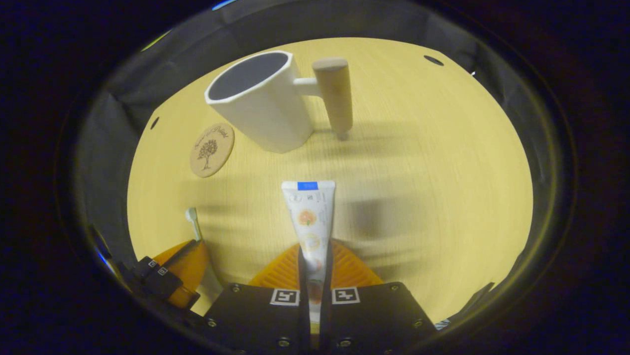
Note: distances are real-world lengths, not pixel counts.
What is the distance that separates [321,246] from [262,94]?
132 millimetres

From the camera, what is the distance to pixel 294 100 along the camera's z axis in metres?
0.111

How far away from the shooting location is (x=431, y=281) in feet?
0.362

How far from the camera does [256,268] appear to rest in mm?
142

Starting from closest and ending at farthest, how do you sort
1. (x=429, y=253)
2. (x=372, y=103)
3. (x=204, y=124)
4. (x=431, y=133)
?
(x=429, y=253) < (x=431, y=133) < (x=372, y=103) < (x=204, y=124)

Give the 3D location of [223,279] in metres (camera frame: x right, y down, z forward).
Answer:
(-0.116, 0.141, 0.142)

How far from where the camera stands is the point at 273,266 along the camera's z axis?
0.318 ft

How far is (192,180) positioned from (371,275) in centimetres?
25.0

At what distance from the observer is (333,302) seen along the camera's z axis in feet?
0.183

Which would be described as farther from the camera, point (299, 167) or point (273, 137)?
point (299, 167)

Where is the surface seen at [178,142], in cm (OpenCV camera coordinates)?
(-25.5, -8.5, 22.3)

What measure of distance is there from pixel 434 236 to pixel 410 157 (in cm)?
9.9

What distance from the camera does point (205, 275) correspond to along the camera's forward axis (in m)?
0.144

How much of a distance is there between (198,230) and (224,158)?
4.49 inches

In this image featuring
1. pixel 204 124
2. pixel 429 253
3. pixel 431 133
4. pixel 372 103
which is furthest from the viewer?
pixel 204 124

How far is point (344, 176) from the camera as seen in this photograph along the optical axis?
6.29 inches

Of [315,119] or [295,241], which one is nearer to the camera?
[295,241]

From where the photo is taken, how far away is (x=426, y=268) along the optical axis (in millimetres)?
117

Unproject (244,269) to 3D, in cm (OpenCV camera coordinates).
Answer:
(-8.0, 11.4, 14.3)

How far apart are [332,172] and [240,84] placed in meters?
0.137

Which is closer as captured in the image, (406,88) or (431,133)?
(431,133)

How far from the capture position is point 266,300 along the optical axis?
0.055 m

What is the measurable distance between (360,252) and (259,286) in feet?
0.329
